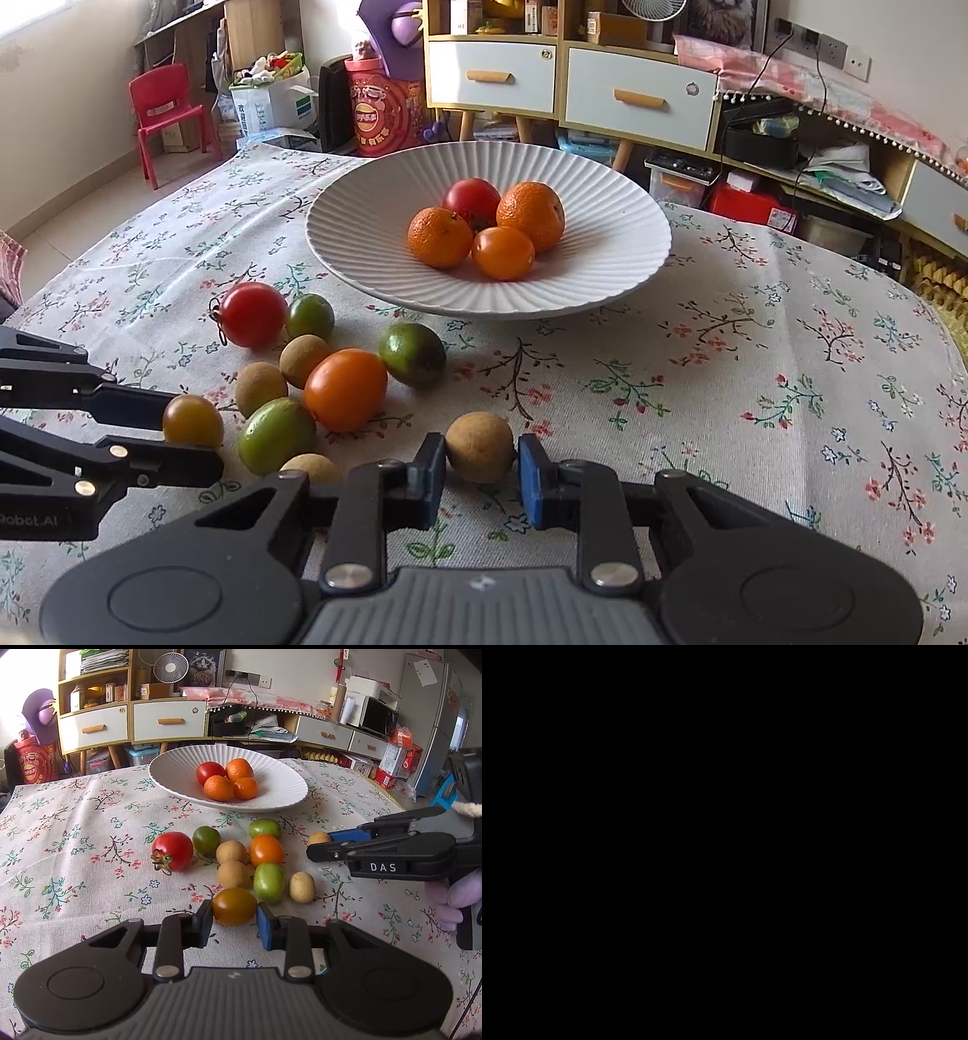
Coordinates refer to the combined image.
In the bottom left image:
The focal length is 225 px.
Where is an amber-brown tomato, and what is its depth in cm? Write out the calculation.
Position in the image: (234, 906)
Endpoints: (235, 887), (235, 925)
Size in pixels = 925 - 887 = 38 px
Actual size ≈ 2.6 cm
Depth = focal length * actual size / size in pixels = 225 * 2.6 / 38 = 15.4 cm
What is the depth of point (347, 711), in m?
1.132
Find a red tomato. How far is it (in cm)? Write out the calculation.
Position in the image: (172, 851)
Endpoints: (171, 871), (173, 831)
Size in pixels = sqrt((173 - 171)^2 + (871 - 831)^2) = 40 px
Actual size ≈ 3.4 cm
Depth = focal length * actual size / size in pixels = 225 * 3.4 / 40 = 19.1 cm
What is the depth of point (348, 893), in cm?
19.4
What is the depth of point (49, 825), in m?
0.214
